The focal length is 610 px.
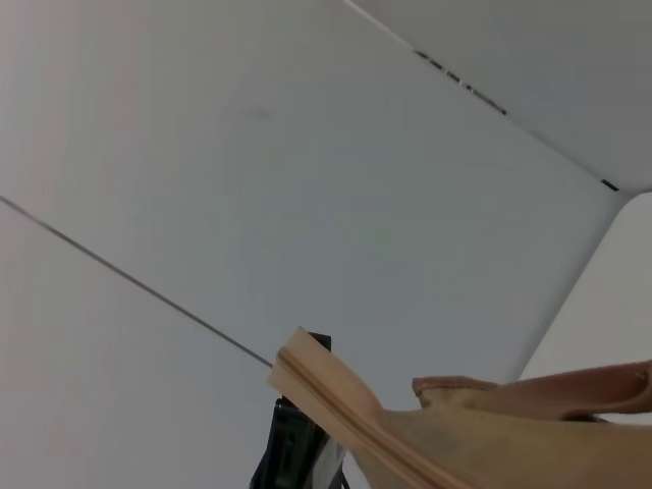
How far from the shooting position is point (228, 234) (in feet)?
2.317

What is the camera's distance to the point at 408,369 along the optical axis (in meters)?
0.724

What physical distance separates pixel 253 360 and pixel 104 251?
206mm

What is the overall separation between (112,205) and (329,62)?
295 mm

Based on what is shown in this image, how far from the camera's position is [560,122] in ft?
2.376

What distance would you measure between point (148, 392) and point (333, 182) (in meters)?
0.317

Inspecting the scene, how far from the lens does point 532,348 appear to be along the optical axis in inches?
29.16

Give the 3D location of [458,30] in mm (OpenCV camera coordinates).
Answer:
(141, -243, 698)

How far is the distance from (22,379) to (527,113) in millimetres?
646

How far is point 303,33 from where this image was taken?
2.343ft

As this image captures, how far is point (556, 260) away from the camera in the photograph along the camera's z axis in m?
0.742

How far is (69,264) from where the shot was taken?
2.252 feet

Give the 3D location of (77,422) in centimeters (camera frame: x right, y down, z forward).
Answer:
(-28.2, 19.5, 68.9)

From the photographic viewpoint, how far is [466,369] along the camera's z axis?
0.731 m

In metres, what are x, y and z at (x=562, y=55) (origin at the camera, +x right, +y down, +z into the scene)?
(0.246, -0.204, 0.666)

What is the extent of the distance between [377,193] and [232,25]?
25.1cm

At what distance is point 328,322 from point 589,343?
27.9cm

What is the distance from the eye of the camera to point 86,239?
689 mm
